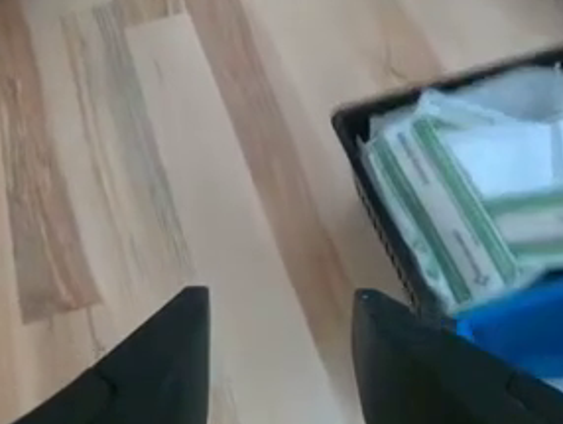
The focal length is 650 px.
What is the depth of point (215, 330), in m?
0.302
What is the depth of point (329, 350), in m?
0.293
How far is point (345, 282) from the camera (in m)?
0.310
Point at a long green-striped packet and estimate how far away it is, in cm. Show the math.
Pixel: (410, 158)
Edge pixels: (418, 228), (476, 191)
Apparent size = √((476 − 418)² + (228 − 191)²) = 69 px
Real size ≈ 2.9 cm
Depth = focal length × real size / apparent size = 650 × 2.9 / 69 = 27.3 cm
